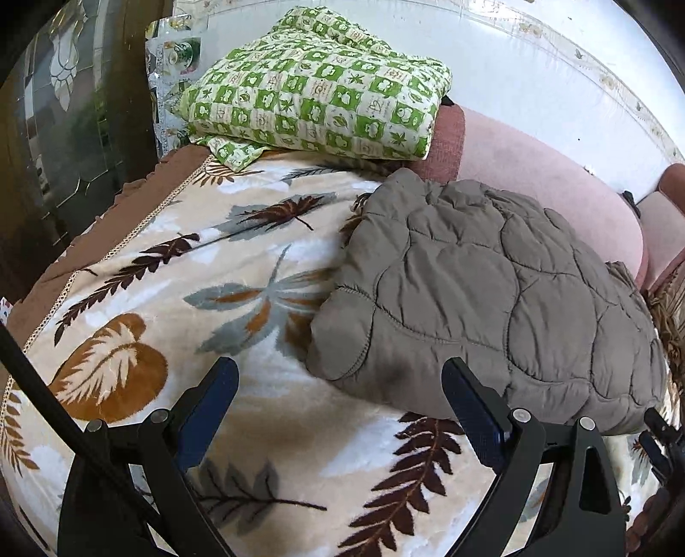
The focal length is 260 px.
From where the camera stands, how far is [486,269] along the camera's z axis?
7.11 inches

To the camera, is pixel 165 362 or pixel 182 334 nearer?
pixel 165 362

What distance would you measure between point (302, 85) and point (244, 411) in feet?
1.46

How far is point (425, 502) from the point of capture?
0.14 m

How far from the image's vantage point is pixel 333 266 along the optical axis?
0.30m

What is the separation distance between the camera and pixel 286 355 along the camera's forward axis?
0.21 metres

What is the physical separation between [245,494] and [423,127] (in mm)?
456

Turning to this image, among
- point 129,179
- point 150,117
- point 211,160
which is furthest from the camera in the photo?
point 129,179

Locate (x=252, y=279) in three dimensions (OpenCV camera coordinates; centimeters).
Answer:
(-9.3, -0.6, 26.7)

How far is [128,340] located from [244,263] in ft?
0.51

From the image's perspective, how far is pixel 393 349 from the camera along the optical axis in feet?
0.51

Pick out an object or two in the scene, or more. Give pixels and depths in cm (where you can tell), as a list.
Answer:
- folded green-and-white checked quilt (321,90): 32.7 cm
- pink bolster (548,189): 38.4 cm
- cream leaf-patterned blanket (180,300): 22.7 cm
- grey-brown quilted jacket (484,296)
- dark cabinet (64,129)

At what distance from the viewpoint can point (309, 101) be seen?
0.34 meters

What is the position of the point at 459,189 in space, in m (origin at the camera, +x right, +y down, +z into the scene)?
(0.149, -0.121, 0.294)

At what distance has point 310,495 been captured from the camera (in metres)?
0.14

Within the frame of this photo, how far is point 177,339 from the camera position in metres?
0.20

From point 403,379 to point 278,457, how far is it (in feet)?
0.34
